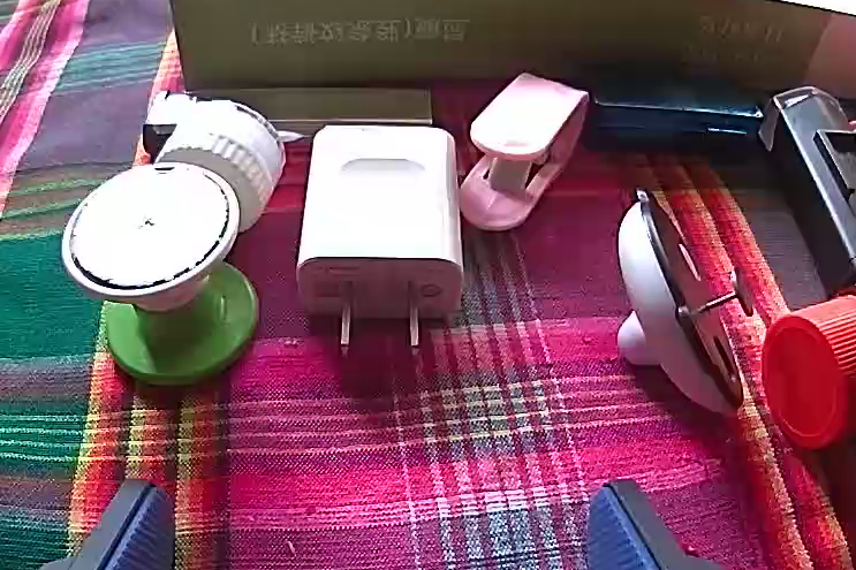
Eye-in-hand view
**Held up as a printed transparency and seen from its printed side, which side of the white charger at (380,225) would the pink clip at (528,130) be on, left or right?**
Right

**Tearing strips off a print of this image starting at its bottom, which of the white charger or the pink clip is torn away first?**
The white charger

**From the camera's view, which side of the pink clip faces away from the white charger, left or right, so a sideways reach there won't hit the white charger?**
Right

